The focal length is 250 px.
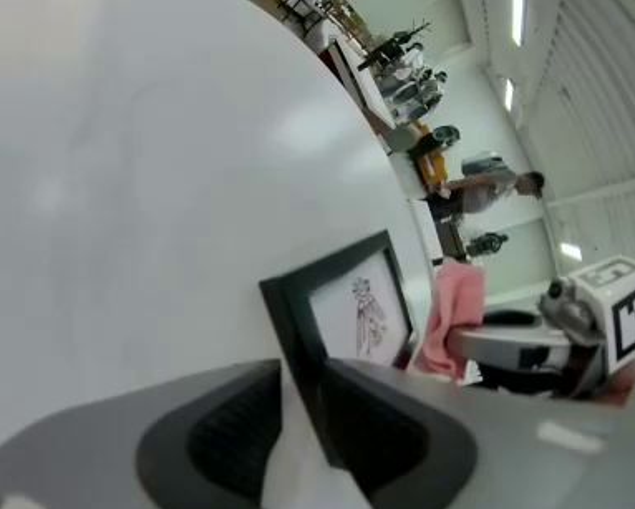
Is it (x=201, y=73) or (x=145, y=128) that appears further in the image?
(x=201, y=73)

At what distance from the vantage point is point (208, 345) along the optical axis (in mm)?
108

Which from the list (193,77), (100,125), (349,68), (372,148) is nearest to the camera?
(100,125)

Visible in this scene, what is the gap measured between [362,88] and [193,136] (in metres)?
1.514

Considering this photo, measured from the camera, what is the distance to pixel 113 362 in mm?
74

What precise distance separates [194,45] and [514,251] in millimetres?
6667

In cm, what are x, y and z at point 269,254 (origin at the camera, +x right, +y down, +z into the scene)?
(-2.9, 0.0, 15.0)

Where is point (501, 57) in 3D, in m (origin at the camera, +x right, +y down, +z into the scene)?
(3.739, -3.791, 3.459)

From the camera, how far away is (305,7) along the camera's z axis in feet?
8.771

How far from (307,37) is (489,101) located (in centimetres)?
449.1

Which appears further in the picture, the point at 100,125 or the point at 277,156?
the point at 277,156

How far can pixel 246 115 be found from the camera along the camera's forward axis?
0.156 meters

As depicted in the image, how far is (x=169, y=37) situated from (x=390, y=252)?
0.906 ft

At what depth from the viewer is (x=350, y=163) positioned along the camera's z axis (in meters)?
0.268

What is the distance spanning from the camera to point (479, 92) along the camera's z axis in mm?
4552

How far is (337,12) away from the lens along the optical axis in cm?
294.4

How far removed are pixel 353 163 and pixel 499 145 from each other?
6.429 meters

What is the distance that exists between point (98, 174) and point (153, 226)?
0.033 metres

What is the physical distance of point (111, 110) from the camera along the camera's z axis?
83 mm

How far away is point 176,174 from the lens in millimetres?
109

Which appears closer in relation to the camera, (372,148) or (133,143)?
(133,143)

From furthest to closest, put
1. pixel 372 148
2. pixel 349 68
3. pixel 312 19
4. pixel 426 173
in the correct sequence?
pixel 426 173 → pixel 312 19 → pixel 349 68 → pixel 372 148

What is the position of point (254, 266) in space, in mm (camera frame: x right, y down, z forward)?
(-36, 7, 139)
